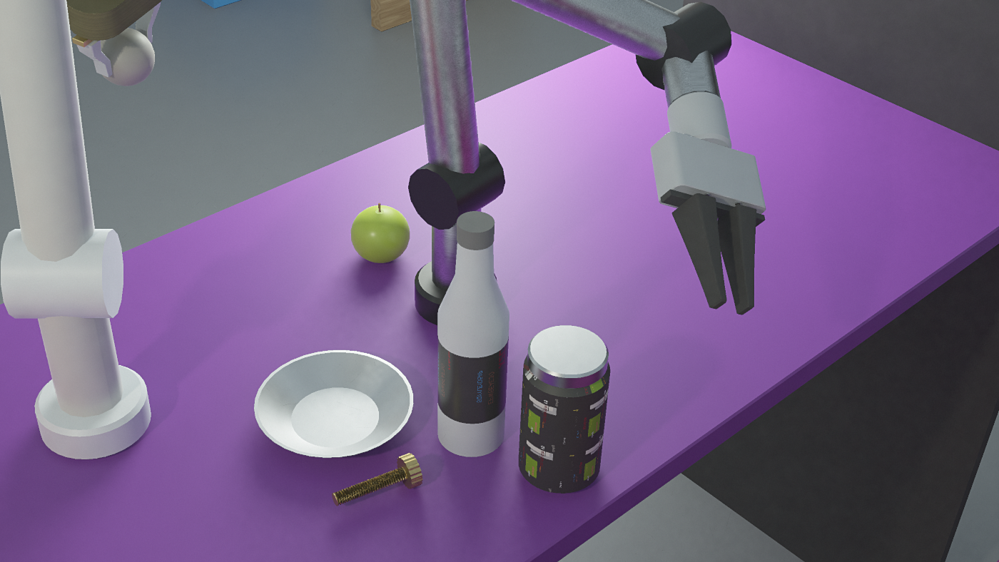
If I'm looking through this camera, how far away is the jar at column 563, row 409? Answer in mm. Approximately 1045mm.
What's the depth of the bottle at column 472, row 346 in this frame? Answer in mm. Approximately 1067mm.
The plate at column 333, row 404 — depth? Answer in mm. Approximately 1187mm.
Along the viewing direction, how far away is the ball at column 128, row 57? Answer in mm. Approximately 1245mm.
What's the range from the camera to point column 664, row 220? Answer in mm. Approximately 1447mm.
